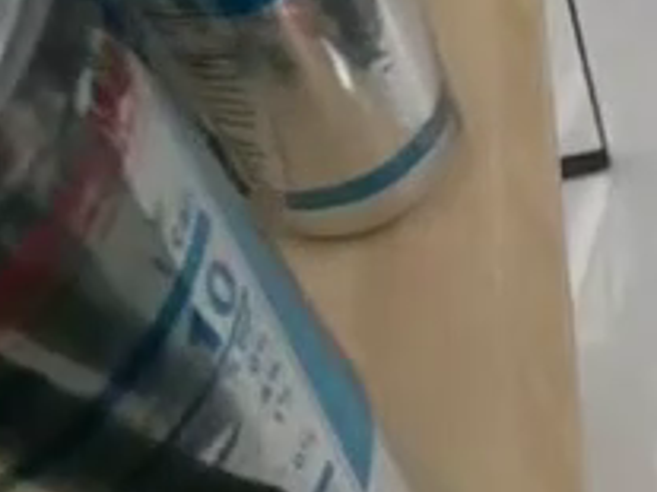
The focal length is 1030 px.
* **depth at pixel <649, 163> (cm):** 40.8
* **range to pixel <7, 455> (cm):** 8.1
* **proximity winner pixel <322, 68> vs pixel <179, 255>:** pixel <179, 255>
